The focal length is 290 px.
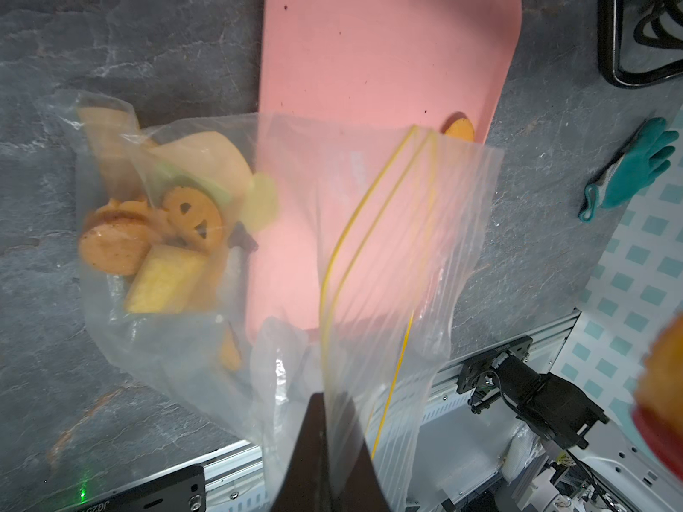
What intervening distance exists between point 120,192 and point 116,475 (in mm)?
238

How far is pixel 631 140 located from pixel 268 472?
2.278ft

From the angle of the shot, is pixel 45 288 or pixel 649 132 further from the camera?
pixel 649 132

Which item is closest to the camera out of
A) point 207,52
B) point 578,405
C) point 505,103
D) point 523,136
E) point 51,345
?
point 207,52

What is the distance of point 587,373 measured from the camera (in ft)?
2.32

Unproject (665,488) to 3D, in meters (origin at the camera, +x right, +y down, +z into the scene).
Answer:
(0.390, 0.263, 0.372)

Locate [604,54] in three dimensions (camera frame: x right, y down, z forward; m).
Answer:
(0.298, -0.215, 0.333)

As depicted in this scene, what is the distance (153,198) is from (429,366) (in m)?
0.41

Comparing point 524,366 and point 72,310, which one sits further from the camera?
point 524,366

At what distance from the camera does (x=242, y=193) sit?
0.629ft

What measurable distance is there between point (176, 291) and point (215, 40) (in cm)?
14.4

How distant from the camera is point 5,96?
126mm

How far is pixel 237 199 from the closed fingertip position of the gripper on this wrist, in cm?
14.3

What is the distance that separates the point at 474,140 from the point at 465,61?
68 mm

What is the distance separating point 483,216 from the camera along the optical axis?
355mm

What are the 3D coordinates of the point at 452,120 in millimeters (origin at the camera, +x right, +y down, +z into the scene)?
(100, -116, 263)

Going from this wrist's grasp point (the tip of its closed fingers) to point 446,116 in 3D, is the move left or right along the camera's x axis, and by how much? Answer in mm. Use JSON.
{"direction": "right", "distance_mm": 98}

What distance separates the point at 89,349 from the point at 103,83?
0.526 ft

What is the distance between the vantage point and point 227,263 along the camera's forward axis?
20.5 centimetres

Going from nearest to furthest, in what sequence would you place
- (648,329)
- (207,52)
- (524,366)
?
(207,52)
(524,366)
(648,329)

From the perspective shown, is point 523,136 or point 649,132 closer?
point 523,136

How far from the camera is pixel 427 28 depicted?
21.4 cm

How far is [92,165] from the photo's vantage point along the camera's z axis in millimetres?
151

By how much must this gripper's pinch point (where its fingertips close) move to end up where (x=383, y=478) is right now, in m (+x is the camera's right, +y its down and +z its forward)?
(0.060, 0.236, 0.304)

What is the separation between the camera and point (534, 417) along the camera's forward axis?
47.2cm

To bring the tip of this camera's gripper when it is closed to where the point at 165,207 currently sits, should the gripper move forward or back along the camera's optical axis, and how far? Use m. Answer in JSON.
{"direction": "forward", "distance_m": 0.070}

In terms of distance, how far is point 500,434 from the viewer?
2.566ft
